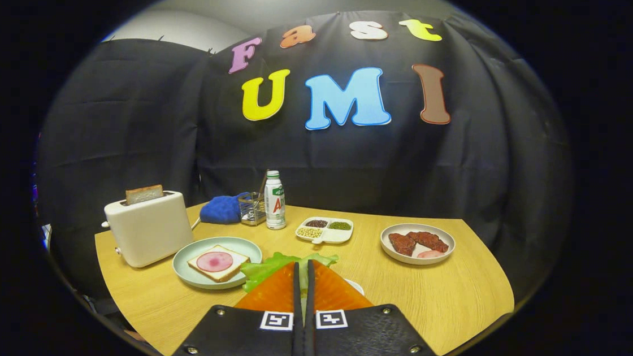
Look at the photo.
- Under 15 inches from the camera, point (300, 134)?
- No
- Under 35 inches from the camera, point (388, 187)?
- Yes
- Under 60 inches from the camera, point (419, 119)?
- Yes
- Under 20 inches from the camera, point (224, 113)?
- No
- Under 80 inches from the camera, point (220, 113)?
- Yes
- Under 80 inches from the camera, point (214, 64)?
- Yes
